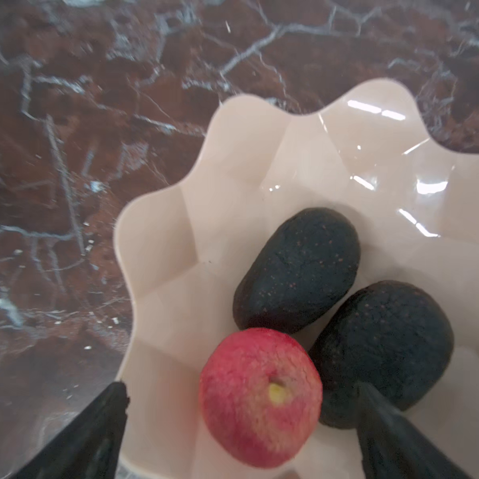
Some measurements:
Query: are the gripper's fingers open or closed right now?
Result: open
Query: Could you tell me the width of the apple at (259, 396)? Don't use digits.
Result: six centimetres
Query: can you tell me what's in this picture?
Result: a robot gripper is over a pale scalloped bowl holding a red apple and two dark, rounded lumps, on a brown marbled surface.
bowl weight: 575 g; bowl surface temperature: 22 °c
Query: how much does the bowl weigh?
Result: 575 g
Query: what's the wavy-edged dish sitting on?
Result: a dark reddish-brown marbled surface
